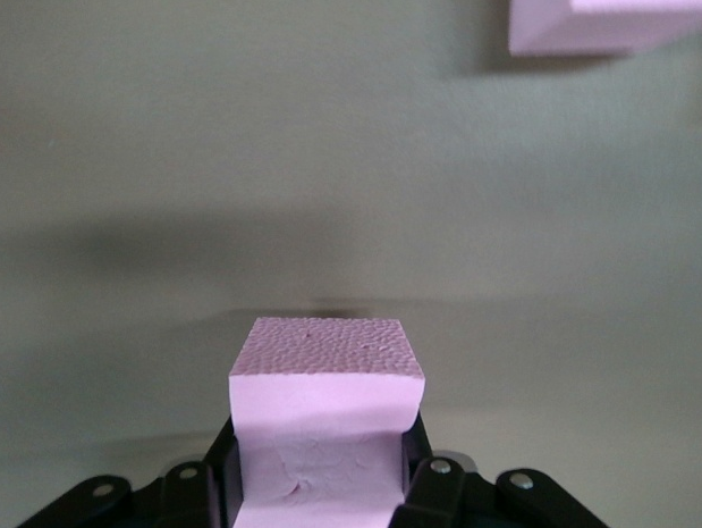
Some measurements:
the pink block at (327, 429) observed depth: 13.3 cm
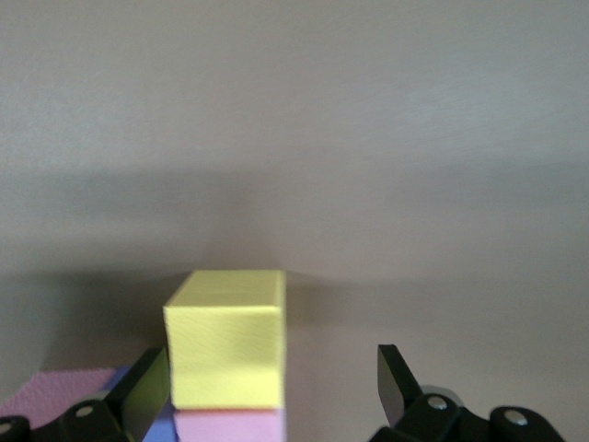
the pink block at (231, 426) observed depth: 19.1 cm
